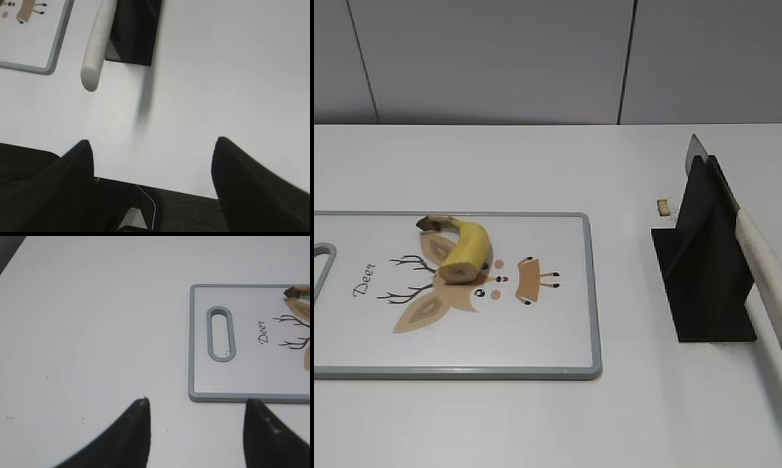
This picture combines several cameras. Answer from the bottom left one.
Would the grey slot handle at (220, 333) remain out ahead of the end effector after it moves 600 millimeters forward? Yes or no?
No.
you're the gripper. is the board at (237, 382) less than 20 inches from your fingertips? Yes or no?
Yes.
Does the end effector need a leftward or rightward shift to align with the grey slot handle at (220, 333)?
Right for the grey slot handle at (220, 333).
